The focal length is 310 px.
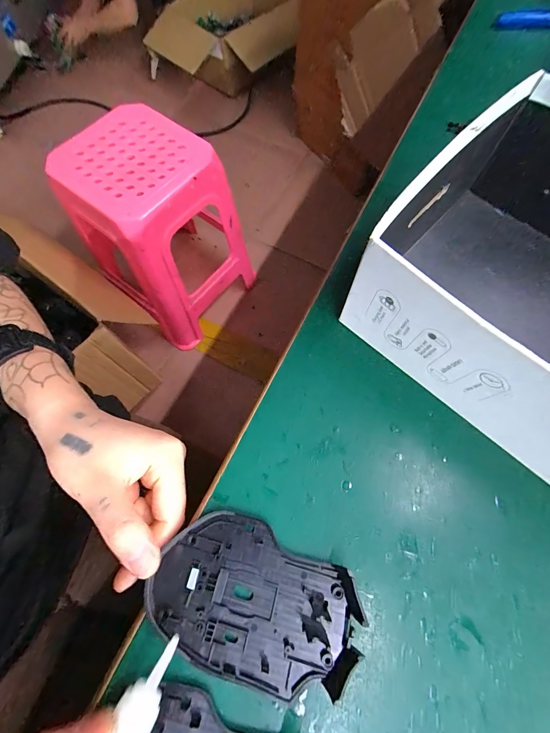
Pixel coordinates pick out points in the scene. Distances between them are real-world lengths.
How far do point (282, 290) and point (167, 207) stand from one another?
1.740 ft

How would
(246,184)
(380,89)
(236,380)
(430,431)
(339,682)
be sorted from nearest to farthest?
(339,682) → (430,431) → (380,89) → (236,380) → (246,184)

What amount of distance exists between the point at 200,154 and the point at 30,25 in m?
1.470

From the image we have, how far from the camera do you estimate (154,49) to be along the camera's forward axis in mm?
1389

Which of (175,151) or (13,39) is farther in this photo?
(13,39)

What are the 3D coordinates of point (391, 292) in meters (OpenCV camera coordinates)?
(0.064, -0.041, 0.169)

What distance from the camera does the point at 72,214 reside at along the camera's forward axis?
0.743 m

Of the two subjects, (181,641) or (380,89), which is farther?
(380,89)

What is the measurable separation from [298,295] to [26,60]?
63.35 inches

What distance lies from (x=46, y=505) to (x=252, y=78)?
1.729m

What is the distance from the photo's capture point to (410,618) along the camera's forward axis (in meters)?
0.170

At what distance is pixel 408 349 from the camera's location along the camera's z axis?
0.196 metres

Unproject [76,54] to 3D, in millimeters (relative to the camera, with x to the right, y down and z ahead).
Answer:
(-909, -1432, 1408)

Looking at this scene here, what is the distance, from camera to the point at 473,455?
0.200 m

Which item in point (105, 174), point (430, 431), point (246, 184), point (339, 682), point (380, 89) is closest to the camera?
point (339, 682)

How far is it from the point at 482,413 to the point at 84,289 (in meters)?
0.826

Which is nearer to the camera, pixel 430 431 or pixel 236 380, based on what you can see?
pixel 430 431

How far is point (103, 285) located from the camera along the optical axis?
76.6 cm

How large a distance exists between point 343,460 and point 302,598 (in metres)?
0.080

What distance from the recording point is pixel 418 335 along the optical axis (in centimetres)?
17.7

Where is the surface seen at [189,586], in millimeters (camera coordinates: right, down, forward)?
(-48, 124, 173)

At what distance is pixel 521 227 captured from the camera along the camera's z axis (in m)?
0.263

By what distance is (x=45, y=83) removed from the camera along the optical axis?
4.551 ft
